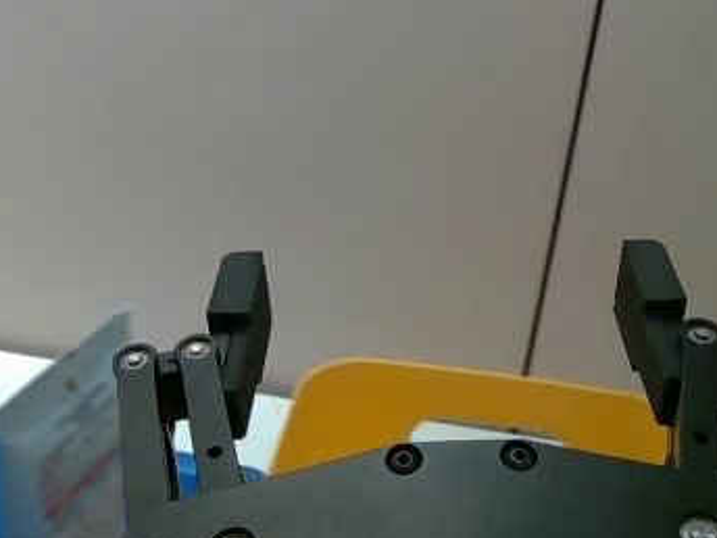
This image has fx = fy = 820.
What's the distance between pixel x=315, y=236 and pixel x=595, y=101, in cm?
19.1 centimetres
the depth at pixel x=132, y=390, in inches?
6.0 inches
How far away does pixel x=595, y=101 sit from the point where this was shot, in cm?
46.0 centimetres
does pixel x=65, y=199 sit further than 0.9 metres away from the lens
Nope
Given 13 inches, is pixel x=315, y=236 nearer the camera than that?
Nope
